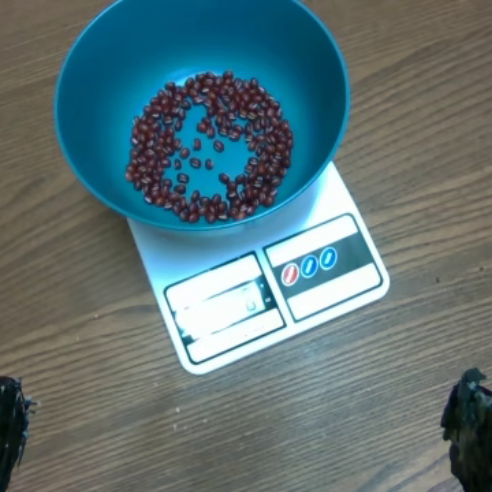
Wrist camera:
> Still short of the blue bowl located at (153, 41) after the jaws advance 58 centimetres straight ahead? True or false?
false
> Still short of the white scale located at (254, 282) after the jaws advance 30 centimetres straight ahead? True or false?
false
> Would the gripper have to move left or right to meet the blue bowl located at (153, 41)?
left
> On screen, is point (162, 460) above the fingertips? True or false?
false
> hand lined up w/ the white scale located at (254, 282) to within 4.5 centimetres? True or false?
false
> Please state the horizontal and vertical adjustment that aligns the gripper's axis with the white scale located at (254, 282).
right by 0.9 centimetres / down by 8.2 centimetres
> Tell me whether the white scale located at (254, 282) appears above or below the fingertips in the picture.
above
